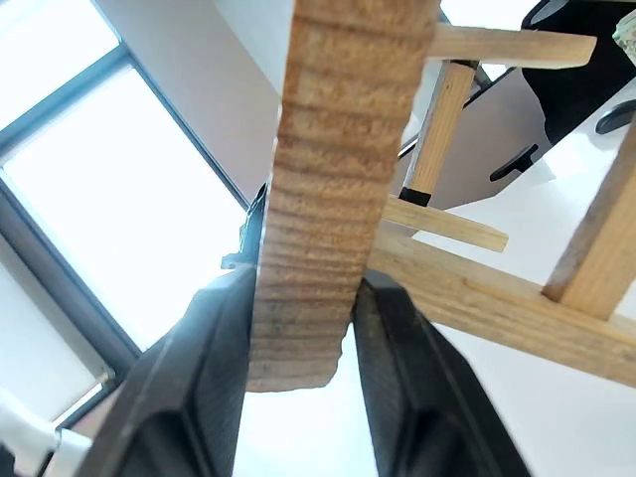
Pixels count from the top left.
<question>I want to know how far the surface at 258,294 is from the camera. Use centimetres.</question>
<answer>Roughly 8 centimetres from the viewpoint.</answer>
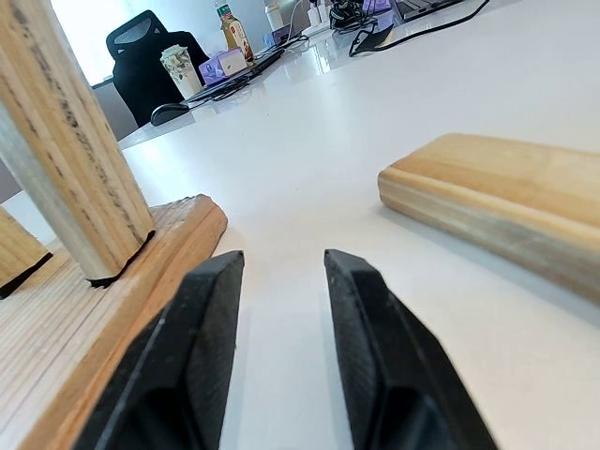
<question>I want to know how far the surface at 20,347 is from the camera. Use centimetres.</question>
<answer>Roughly 13 centimetres from the viewpoint.</answer>
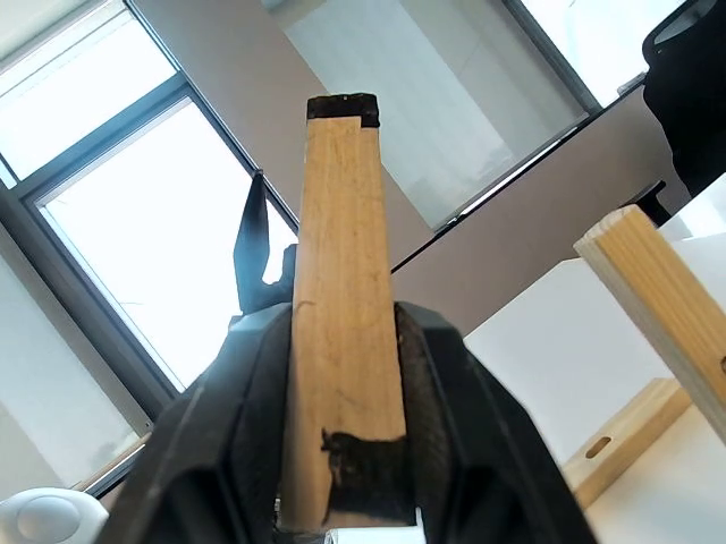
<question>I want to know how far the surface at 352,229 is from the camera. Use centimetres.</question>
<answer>Roughly 10 centimetres from the viewpoint.</answer>
